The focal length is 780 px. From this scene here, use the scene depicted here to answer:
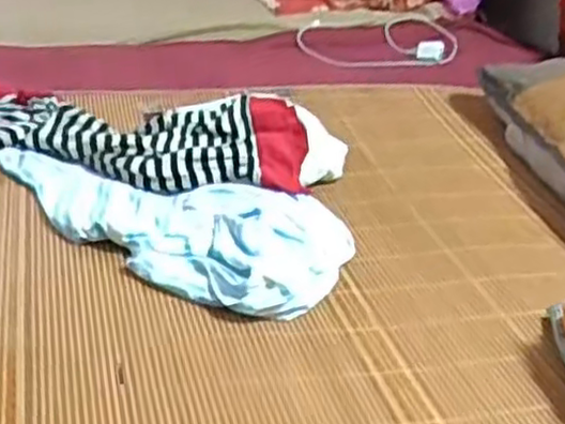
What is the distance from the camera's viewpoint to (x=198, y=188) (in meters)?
0.95

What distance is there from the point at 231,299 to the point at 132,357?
124 millimetres

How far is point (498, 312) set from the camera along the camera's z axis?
85.1 cm

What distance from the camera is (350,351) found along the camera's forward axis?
29.83 inches

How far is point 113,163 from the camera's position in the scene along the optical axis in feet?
3.19

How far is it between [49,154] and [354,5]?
1011mm

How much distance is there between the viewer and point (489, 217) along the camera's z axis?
3.431ft

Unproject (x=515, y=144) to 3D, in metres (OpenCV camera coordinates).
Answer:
(0.346, -0.100, 1.194)

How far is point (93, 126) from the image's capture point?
103.8 cm

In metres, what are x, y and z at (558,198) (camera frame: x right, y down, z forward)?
(0.378, -0.017, 1.099)

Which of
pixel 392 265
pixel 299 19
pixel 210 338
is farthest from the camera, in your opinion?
pixel 299 19

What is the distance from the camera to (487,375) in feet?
2.48

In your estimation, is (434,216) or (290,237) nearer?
(290,237)

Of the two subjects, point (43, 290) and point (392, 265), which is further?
point (392, 265)

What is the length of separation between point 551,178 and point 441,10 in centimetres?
77.4

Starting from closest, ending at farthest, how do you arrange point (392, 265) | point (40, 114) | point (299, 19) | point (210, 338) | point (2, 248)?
point (210, 338) < point (2, 248) < point (392, 265) < point (40, 114) < point (299, 19)

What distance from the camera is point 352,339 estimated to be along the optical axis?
2.556 feet

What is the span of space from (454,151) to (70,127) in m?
0.57

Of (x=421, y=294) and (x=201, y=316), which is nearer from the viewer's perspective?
(x=201, y=316)

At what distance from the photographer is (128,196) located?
36.97 inches

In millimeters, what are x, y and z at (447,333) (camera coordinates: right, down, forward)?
(170, 126, 809)

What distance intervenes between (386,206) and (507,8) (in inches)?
38.51

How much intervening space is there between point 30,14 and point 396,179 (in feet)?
2.82
